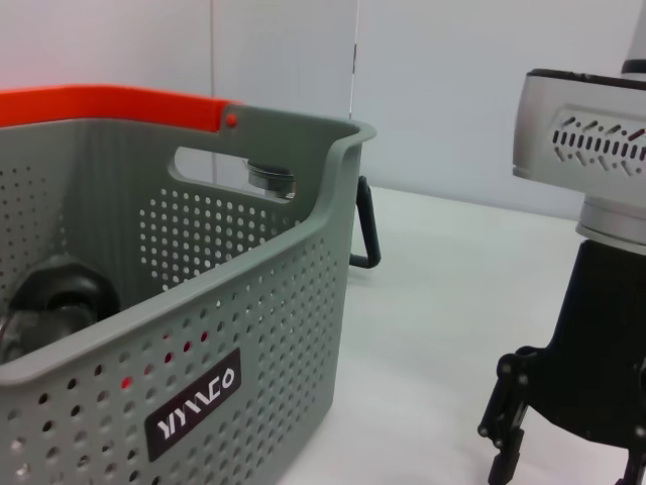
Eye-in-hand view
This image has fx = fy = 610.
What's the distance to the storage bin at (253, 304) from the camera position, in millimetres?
275 millimetres or so.
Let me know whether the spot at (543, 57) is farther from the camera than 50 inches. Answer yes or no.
no
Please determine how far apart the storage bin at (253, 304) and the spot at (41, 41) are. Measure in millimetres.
Somewhere around 295 millimetres.
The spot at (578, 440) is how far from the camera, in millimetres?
About 407 millimetres from the camera.
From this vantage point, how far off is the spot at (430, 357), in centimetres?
49.2 centimetres from the camera.
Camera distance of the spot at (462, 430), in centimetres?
That's 40.8 centimetres.
